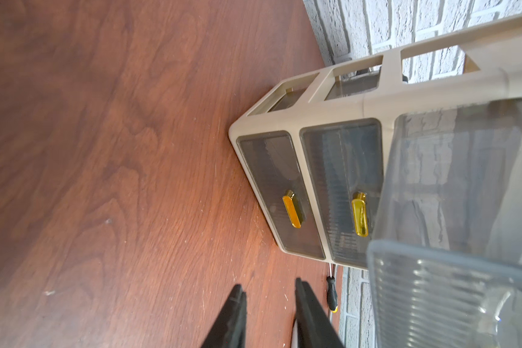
Question: Splitting the photo down the middle, which half would be wrong to throw away if the gold handle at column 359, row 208 is needed, left or right?
Answer: Right.

Question: Of left or right, which half of the picture contains the gold handle?
Answer: Right.

